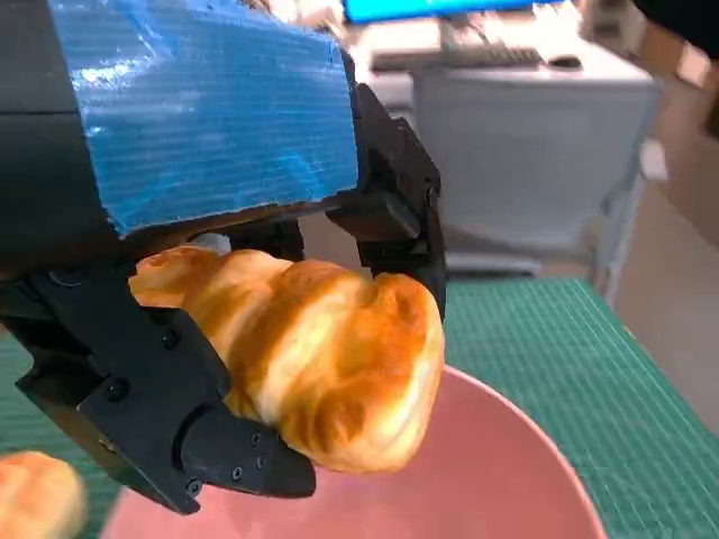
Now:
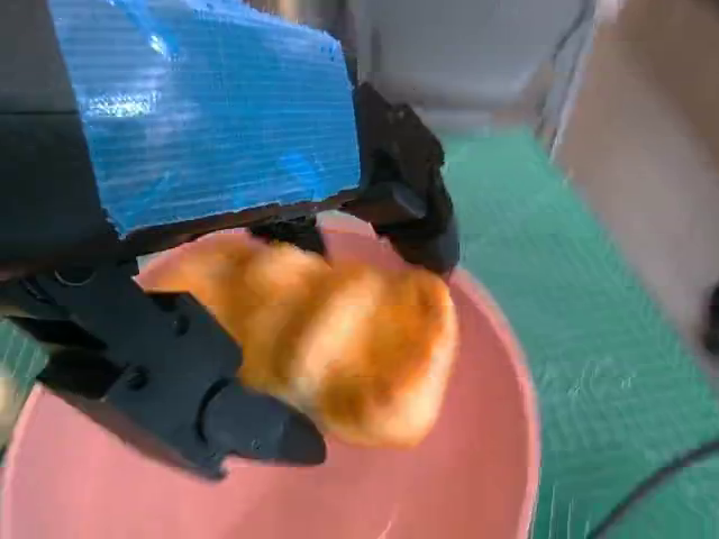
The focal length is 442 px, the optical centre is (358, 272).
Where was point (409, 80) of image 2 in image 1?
[466, 227]
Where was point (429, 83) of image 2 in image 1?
[485, 231]
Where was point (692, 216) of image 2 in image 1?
out of view
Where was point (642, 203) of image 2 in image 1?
[713, 361]
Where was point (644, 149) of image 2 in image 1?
[709, 305]
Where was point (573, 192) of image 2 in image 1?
[630, 343]
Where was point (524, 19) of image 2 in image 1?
[574, 181]
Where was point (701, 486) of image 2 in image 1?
out of view
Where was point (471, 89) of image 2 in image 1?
[525, 238]
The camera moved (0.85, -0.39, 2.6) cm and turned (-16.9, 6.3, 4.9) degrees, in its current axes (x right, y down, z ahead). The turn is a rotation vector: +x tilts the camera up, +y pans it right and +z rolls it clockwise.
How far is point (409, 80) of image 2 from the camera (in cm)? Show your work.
Match in image 1: (466, 227)
Lens distortion: small
Without the rotation = (466, 227) rotated by (16.9, -6.3, -4.9) degrees = (412, 82)
Disparity in x = 412 - 409 = 3 px, too small to triangulate
Depth ~ 99.5 cm
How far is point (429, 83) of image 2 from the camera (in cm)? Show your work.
Match in image 1: (485, 231)
Lens distortion: small
Without the rotation = (485, 231) rotated by (16.9, -6.3, -4.9) degrees = (431, 85)
Disparity in x = 431 - 429 = 2 px, too small to triangulate
Depth ~ 99.3 cm
